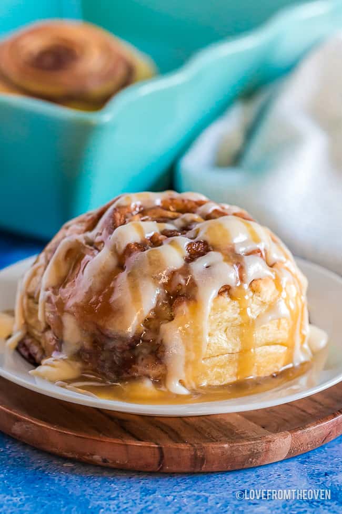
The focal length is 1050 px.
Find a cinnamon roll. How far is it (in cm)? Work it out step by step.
Pixel: (163, 297)
Opposite edges: (18, 297), (304, 294)
Apparent span = √((304 - 18)² + (297 - 294)²) = 286 px
Real span ≈ 9.8 cm
Distance from the camera = focal length · real span / apparent span = 1050 · 9.8 / 286 = 36.0 cm
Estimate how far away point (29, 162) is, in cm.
47.4
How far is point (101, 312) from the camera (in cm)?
35.1
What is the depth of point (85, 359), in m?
0.358
